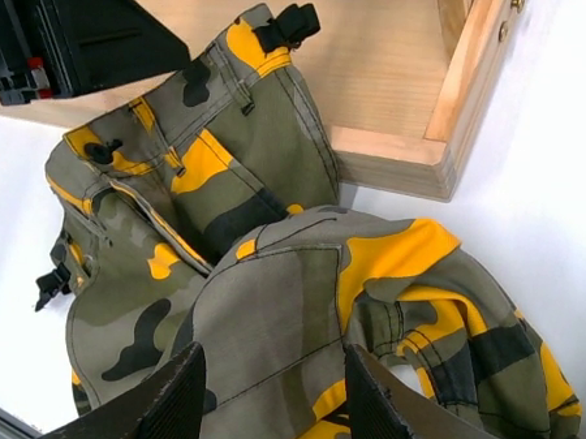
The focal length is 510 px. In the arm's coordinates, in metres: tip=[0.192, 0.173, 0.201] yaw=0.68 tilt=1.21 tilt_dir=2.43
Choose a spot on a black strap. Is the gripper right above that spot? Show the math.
Black strap: at (296, 24)
Where the gripper would land: (411, 407)
Offset right in the image ~ -0.032 m
Offset up in the image ~ 0.220 m
Image right, in the arm's axes = (cos(yaw), sin(yaw)) = (cos(0.68), sin(0.68)) = (0.778, 0.629)
Image up, in the arm's axes = (-sin(yaw), cos(yaw)) = (-0.629, 0.778)
Move = offset right * image right + offset up * image up = -0.032 * (0.778, 0.629) + 0.220 * (-0.629, 0.778) = (-0.163, 0.151) m
New position = tip + move = (0.192, 0.173) + (-0.163, 0.151) = (0.029, 0.324) m
Length of the move = sqrt((-0.163)**2 + 0.151**2) = 0.222 m
Lined up (within 0.02 m)? 0.222 >= 0.02, so no
